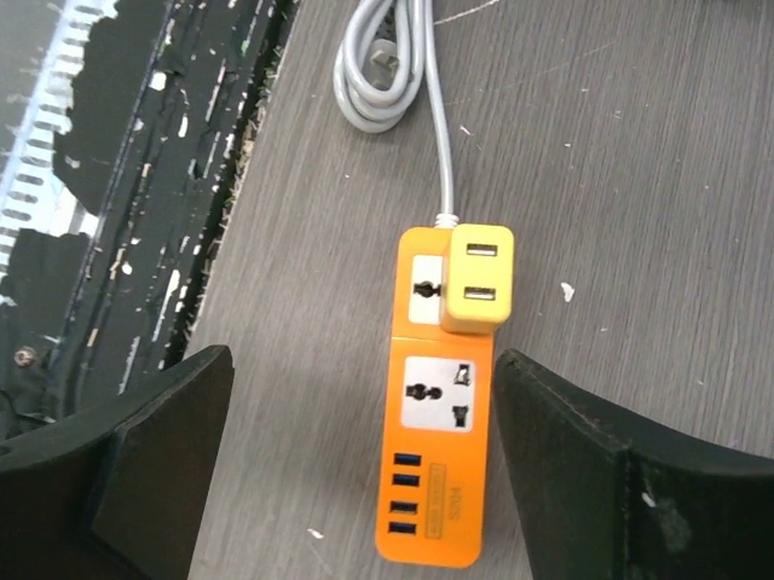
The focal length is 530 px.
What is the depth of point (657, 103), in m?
0.293
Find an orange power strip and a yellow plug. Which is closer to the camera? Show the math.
Orange power strip: at (440, 361), depth ≈ 24.9 cm
Yellow plug: at (479, 254), depth ≈ 21.2 cm
Compare the depths: 21.2 < 24.9
Closer to the camera: yellow plug
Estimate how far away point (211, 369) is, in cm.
13.1
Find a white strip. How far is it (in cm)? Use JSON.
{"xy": [34, 202], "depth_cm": 30.0}
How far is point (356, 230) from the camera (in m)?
0.292
